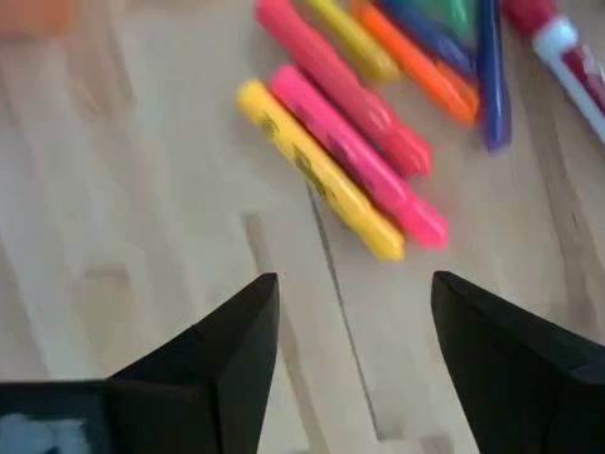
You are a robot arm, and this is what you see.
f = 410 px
Prompt: A hand reaching in from which edge of the photo is less likely to knock the pink dry-erase marker located at x=420, y=220, right or left?
[A] left
[B] right
Response: [A] left

Prompt: After mirroring the image left-to-right, would the orange marker located at x=450, y=90 sit to the right or left of the yellow marker located at x=260, y=106?
[A] right
[B] left
Response: [B] left

Prompt: If you pan a magnifier upward starting at the photo's bottom edge, which of the yellow marker located at x=260, y=106 or the pink dry-erase marker located at x=420, y=220 does it pass over first?
[A] the pink dry-erase marker
[B] the yellow marker
Response: [A] the pink dry-erase marker

Prompt: If the image were rotated 180 degrees, which side of the pink dry-erase marker located at x=420, y=220 would the yellow marker located at x=260, y=106 be on, left or right?
[A] right
[B] left
Response: [A] right

Prompt: Going from the top of the image toward the bottom, which do you get to later: the pink dry-erase marker located at x=420, y=220 or the yellow marker located at x=260, y=106?
[A] the yellow marker
[B] the pink dry-erase marker
Response: [B] the pink dry-erase marker

